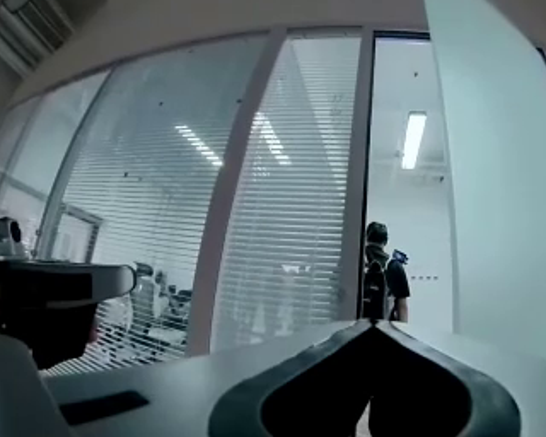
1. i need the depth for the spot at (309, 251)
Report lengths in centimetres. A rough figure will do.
78 cm
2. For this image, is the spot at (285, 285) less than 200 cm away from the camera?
Yes
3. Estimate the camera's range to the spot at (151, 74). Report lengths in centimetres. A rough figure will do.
138 cm
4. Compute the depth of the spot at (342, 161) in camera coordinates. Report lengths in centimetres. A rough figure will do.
82 cm
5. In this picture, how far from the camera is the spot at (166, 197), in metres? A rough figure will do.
1.03 m
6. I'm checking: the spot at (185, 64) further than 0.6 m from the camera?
Yes
